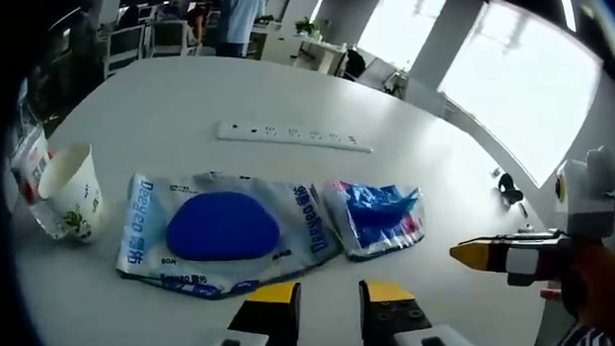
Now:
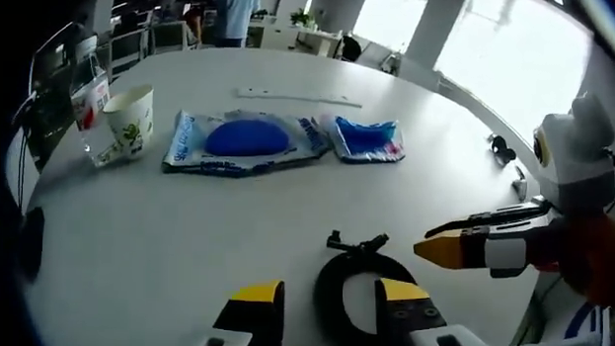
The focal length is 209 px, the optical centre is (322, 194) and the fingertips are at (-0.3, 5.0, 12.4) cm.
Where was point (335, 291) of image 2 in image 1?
out of view
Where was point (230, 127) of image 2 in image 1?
[201, 205]
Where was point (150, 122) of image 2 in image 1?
[95, 198]
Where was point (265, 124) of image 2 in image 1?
[247, 199]
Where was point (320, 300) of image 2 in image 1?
out of view
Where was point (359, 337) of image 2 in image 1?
out of view
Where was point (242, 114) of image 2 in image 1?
[217, 180]
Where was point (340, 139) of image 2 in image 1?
[347, 223]
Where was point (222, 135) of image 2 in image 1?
[189, 223]
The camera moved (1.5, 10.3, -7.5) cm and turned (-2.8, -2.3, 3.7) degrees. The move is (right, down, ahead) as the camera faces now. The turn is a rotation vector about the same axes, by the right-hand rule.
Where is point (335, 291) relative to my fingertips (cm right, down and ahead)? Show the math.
Same point in image 1: out of view, so can't triangulate
Depth ≈ 15.9 cm
Right of the camera ≈ 1.0 cm
Down from the camera ≈ 8.0 cm
From the fingertips = (right, down, depth) − fingertips = (1.0, 8.0, 15.9) − (-0.3, 5.0, 12.4) = (1.3, 3.0, 3.5) cm
Is that point where the fingertips would close? no
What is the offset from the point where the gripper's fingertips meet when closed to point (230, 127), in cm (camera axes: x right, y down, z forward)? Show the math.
Same point in image 1: (201, 205)
Lens distortion: too large to triangulate
Depth ≈ 26.1 cm
Right of the camera ≈ -12.8 cm
Down from the camera ≈ -9.3 cm
From the fingertips = (right, down, depth) − fingertips = (-12.8, -9.3, 26.1) − (-0.3, 5.0, 12.4) = (-12.5, -14.3, 13.7) cm
Is that point where the fingertips would close? no
